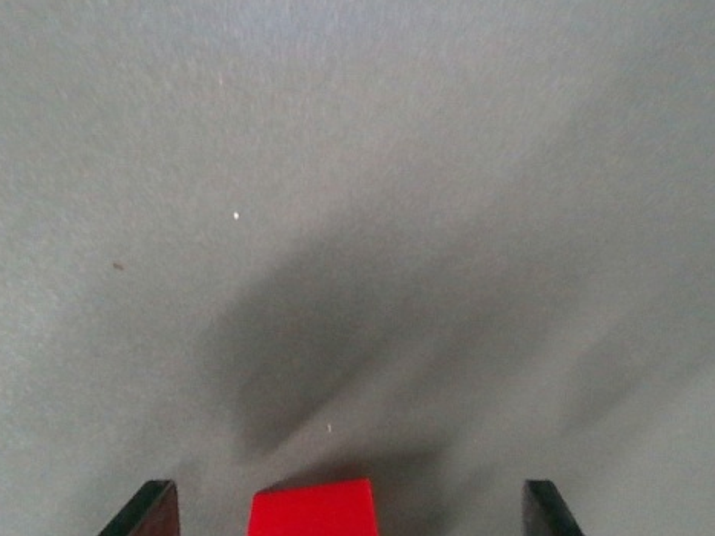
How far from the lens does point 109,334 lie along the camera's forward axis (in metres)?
0.163

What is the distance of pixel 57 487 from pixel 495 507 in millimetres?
132

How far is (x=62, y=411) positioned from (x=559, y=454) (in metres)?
0.148

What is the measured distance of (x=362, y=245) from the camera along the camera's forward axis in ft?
0.535

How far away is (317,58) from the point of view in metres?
0.152

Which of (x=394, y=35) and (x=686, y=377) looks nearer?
(x=394, y=35)

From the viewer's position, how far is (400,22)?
15.2 centimetres

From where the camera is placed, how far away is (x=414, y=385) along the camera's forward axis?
17.3 cm

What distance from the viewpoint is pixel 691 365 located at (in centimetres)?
17.8

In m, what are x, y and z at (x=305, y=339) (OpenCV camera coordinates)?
(-0.015, 0.020, 0.168)

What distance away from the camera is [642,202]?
166mm

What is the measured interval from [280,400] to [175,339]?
3.4 centimetres

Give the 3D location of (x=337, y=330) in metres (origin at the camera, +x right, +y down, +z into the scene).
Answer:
(-0.006, 0.018, 0.168)

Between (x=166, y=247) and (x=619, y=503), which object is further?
(x=619, y=503)

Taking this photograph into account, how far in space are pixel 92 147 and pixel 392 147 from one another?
0.251 feet

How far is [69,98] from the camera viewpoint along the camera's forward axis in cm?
15.0

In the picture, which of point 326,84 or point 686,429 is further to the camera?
point 686,429

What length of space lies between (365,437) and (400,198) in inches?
2.80

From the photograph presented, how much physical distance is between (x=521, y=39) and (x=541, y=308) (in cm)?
7.4

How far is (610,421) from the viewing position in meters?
0.180

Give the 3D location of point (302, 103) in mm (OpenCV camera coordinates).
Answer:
(-14, -42, 154)
